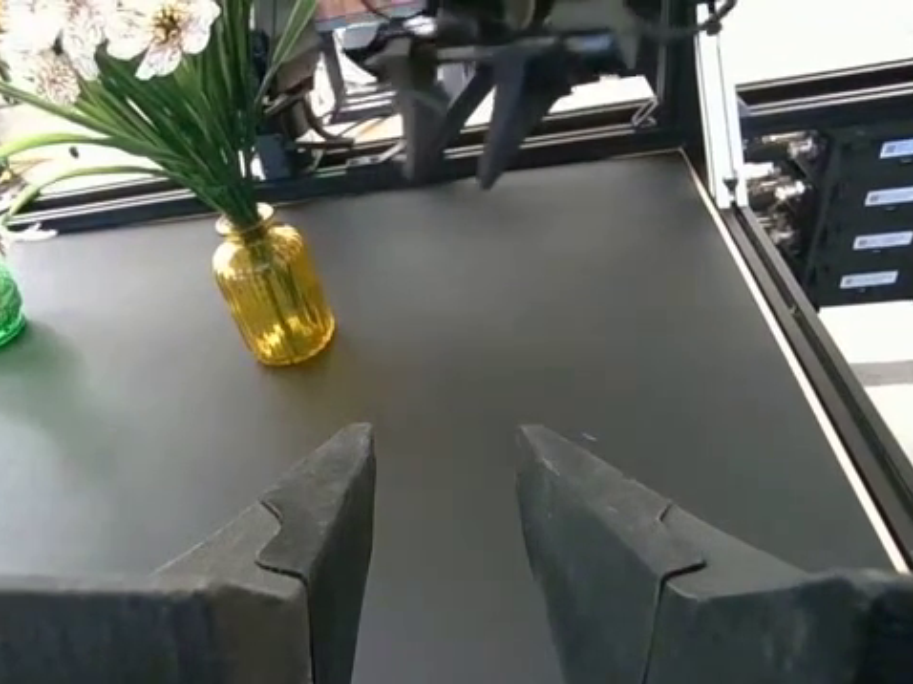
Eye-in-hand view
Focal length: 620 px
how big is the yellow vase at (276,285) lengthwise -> 9.3 centimetres
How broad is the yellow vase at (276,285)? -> 6.0 centimetres
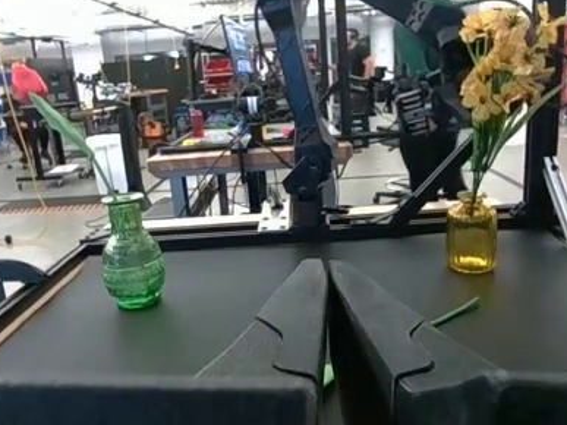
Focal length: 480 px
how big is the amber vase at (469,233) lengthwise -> 10.1 centimetres
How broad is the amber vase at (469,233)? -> 5.7 centimetres
